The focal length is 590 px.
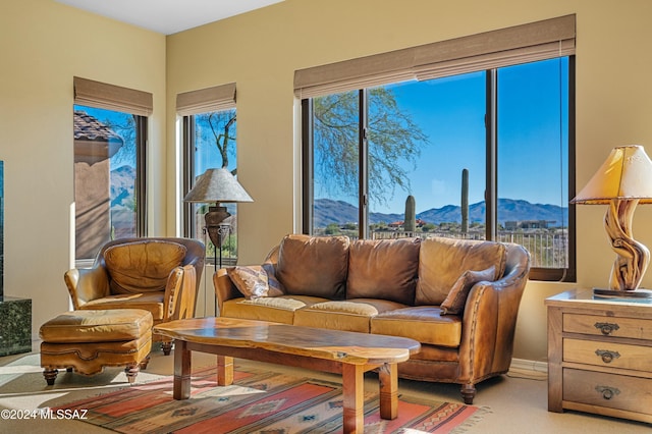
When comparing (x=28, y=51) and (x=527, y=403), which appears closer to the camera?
(x=527, y=403)

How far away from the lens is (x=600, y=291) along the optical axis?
328 centimetres

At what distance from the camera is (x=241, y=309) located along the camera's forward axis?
424cm

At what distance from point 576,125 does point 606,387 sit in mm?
1726

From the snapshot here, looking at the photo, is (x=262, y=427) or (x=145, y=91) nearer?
(x=262, y=427)

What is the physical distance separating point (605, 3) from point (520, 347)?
2.34 metres

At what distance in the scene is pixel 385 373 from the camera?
3.04 meters

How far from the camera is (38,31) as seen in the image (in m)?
5.17

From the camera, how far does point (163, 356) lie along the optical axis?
4523mm

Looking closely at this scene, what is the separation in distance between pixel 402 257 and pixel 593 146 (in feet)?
4.78

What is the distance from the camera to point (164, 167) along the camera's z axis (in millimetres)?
6234

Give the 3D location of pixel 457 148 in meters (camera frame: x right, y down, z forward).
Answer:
(1.01, -0.52, 4.52)

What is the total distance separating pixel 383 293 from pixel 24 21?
151 inches

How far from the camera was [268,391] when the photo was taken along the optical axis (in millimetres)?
3549

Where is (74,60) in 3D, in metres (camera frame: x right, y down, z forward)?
(-2.31, -1.44, 5.46)

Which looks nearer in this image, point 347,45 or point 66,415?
point 66,415

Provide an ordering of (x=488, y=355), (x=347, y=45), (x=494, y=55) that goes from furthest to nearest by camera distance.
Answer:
(x=347, y=45) → (x=494, y=55) → (x=488, y=355)

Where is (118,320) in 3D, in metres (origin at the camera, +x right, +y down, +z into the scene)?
(-1.29, 0.64, 3.69)

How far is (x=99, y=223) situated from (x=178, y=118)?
1.35m

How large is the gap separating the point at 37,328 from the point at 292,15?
11.6 ft

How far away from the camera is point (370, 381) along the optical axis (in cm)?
381

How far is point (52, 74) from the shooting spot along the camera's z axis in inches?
208

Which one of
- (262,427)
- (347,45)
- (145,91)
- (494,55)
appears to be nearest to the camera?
(262,427)
